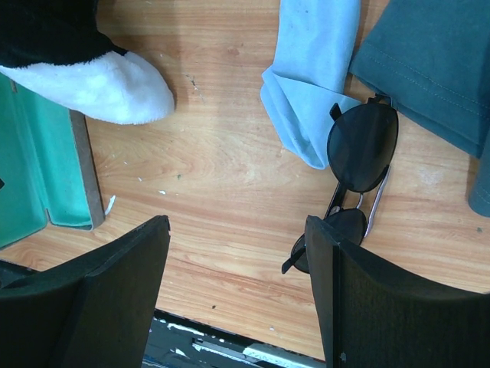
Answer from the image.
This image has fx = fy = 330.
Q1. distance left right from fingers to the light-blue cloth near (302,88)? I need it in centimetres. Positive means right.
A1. 4.2

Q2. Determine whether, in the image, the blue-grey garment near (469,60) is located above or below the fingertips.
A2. above

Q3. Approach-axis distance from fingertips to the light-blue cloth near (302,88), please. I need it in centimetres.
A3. 11.1

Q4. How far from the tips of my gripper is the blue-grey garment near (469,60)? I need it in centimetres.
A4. 17.2

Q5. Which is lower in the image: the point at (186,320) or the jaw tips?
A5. the point at (186,320)

